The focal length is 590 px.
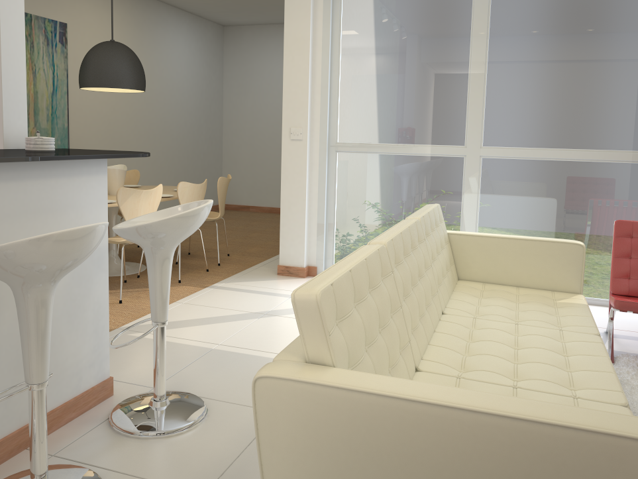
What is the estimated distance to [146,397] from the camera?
113 inches

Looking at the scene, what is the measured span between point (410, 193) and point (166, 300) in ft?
10.0

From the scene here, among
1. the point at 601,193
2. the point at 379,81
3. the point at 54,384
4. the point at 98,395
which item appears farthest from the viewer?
the point at 379,81

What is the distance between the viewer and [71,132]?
22.2ft

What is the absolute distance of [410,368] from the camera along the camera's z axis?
7.13 feet

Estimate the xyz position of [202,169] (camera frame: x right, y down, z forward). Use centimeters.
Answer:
(-194, -116, 969)

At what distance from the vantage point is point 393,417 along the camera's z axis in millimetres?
1351

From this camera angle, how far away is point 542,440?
125 centimetres

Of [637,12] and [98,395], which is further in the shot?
[637,12]

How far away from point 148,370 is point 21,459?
96cm

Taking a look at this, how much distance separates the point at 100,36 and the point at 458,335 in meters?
6.23

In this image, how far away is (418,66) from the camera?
16.6ft

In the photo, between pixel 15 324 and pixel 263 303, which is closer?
pixel 15 324

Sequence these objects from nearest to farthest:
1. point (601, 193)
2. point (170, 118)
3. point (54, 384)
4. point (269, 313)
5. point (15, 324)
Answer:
1. point (15, 324)
2. point (54, 384)
3. point (269, 313)
4. point (601, 193)
5. point (170, 118)

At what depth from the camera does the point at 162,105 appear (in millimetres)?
8442

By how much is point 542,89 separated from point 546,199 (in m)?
0.91

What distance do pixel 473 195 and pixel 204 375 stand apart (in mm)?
2893

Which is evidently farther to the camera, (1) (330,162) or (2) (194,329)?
(1) (330,162)

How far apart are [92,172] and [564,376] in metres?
2.19

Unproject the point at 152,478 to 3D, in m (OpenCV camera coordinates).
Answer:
(-0.64, 0.91, 2.30)

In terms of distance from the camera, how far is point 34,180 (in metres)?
2.38

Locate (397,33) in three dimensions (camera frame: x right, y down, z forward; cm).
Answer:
(69, -182, 507)

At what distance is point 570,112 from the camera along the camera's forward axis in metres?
4.73
